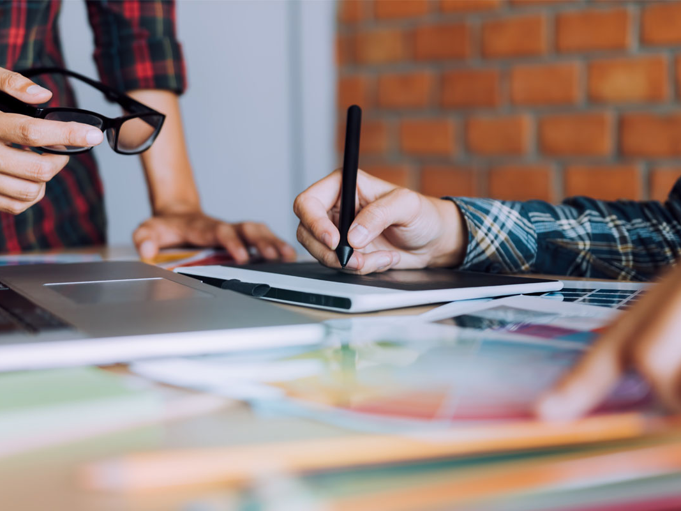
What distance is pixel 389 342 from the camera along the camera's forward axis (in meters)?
0.43

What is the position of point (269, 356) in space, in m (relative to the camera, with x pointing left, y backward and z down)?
(0.04, -0.40, 0.06)

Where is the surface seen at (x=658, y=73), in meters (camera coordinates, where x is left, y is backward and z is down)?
(-0.66, -1.52, -0.38)

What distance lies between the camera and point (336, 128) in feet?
6.74

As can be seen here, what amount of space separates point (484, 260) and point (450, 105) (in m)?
1.08

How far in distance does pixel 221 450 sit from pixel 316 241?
476 millimetres

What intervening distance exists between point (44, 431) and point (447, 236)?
0.55m

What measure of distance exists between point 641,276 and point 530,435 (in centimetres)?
60

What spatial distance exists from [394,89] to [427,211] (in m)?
1.21

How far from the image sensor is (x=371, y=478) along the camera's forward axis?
0.24 meters

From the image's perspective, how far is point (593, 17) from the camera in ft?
5.14

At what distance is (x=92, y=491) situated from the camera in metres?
0.23

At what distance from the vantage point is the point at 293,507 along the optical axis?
0.70ft

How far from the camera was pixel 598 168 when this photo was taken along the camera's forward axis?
1.61 meters

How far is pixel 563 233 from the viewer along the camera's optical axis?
0.83m

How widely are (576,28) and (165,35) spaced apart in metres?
0.91

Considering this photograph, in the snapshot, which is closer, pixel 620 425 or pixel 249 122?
pixel 620 425

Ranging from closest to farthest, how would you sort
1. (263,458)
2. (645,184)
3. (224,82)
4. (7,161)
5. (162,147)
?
1. (263,458)
2. (7,161)
3. (162,147)
4. (645,184)
5. (224,82)

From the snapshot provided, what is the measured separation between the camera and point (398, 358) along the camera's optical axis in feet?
1.29

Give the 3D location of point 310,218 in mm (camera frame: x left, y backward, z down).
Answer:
(29, -693, -35)

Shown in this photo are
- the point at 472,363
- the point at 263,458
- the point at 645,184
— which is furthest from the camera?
the point at 645,184

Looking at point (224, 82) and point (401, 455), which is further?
point (224, 82)

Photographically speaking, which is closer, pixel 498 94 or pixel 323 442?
pixel 323 442
